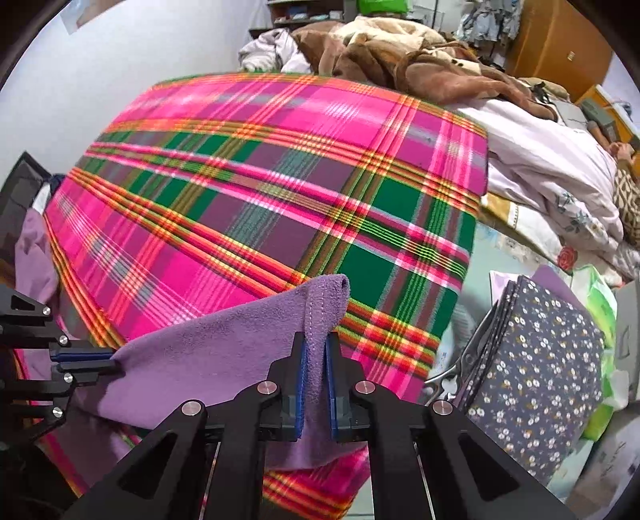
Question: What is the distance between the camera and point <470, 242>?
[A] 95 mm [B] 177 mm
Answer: B

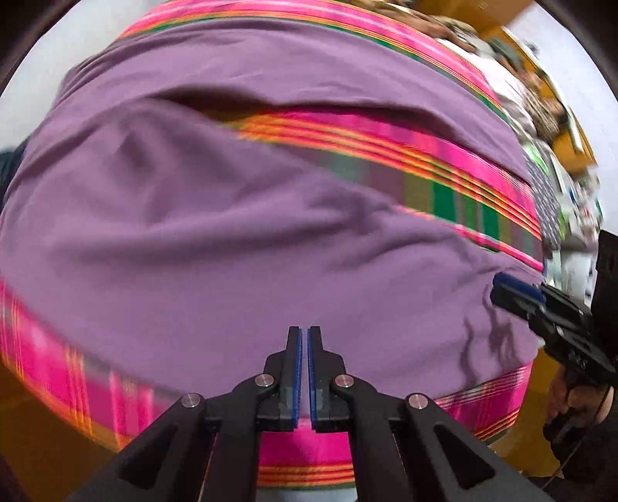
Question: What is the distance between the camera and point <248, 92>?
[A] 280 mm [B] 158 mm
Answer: B

